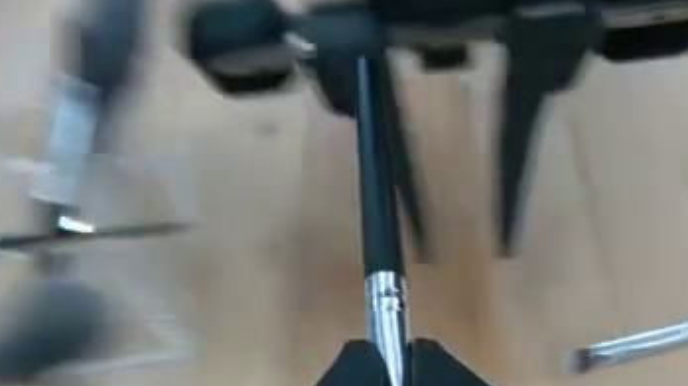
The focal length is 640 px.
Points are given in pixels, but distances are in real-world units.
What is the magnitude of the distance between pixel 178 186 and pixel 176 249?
0.037 meters

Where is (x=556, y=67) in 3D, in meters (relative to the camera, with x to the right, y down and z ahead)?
(0.066, -0.038, 0.202)

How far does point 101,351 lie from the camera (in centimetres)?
24.6

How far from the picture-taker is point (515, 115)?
8.35 inches

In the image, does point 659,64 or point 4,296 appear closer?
point 4,296

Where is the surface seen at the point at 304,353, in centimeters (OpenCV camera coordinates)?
(-1.5, 6.1, 23.6)

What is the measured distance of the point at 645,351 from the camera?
0.721ft

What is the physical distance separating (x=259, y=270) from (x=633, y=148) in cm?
16.9

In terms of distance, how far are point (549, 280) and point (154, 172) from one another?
0.186 metres

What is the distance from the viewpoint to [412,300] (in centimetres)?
24.5

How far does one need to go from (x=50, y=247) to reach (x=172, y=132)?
81 millimetres

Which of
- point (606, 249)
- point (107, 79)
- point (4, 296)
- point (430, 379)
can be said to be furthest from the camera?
point (4, 296)

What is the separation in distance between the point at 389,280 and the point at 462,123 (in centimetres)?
20.8

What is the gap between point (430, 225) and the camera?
0.267 metres

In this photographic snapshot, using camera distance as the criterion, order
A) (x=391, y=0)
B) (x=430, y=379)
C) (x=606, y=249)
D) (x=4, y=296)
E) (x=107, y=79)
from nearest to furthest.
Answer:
(x=430, y=379) → (x=391, y=0) → (x=107, y=79) → (x=606, y=249) → (x=4, y=296)

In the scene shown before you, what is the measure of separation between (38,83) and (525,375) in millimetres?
305

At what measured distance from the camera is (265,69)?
0.216 meters

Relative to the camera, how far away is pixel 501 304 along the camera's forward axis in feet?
0.784

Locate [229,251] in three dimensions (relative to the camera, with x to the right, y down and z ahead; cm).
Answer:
(-4.9, 2.5, 27.1)

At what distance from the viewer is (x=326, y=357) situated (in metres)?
0.233

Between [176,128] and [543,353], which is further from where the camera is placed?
[176,128]

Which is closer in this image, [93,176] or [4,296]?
[4,296]

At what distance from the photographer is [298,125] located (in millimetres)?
316
